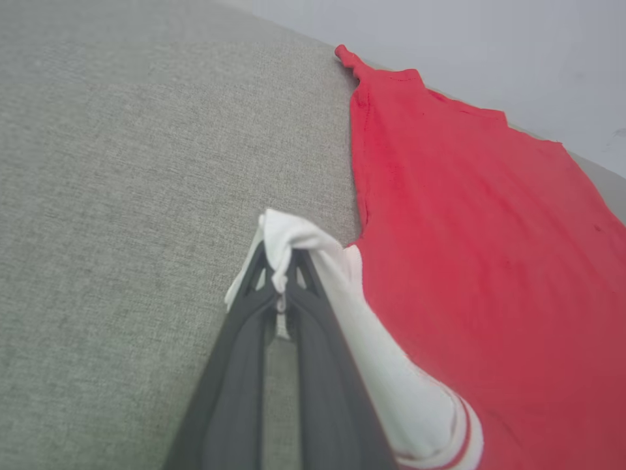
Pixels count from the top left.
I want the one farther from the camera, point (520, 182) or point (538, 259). Point (520, 182)
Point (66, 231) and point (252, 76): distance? About 19.6 cm
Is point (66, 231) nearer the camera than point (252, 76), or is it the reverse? Point (66, 231)
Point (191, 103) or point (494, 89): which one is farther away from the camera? Point (494, 89)
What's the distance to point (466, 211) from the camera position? About 26.1 cm
